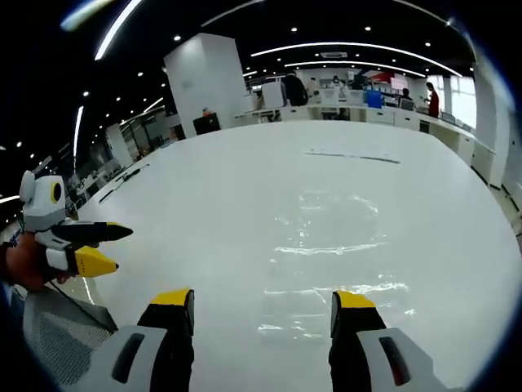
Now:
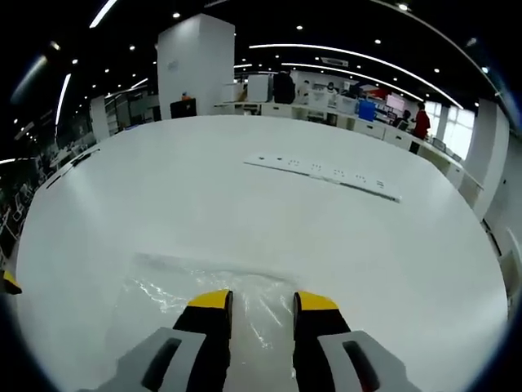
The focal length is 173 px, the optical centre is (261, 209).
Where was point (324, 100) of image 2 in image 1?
[334, 96]
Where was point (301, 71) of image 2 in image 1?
[304, 69]
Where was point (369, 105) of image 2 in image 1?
[376, 94]
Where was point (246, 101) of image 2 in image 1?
[264, 109]
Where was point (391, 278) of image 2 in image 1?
[397, 194]
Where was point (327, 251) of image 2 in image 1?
[361, 186]
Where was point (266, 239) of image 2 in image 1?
[332, 185]
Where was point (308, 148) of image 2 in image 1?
[336, 141]
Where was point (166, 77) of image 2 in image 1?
[182, 96]
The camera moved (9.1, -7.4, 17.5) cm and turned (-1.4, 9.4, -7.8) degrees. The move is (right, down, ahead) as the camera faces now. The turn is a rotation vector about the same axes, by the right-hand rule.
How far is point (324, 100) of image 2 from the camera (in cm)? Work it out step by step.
In image 1: (334, 96)
Lens distortion: too large to triangulate
Estimated depth ≈ 159.0 cm
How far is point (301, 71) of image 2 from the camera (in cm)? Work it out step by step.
In image 1: (304, 69)
Lens distortion: too large to triangulate
Estimated depth ≈ 419.4 cm
